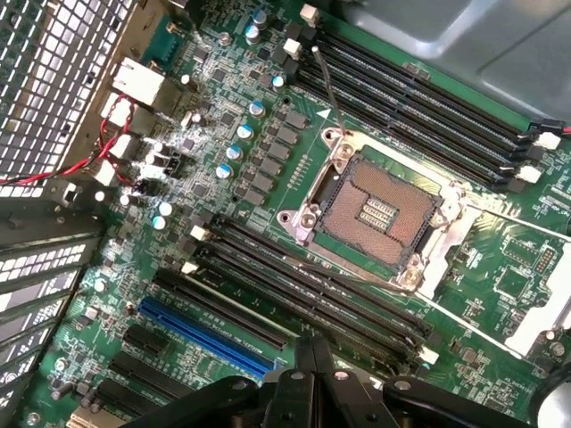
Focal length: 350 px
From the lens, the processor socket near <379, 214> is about 21.1 centimeters away.
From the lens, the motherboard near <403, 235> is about 21.0 centimeters away.
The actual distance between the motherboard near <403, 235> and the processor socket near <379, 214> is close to 1.9 centimeters.
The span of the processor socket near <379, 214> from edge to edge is 5.9 centimeters.
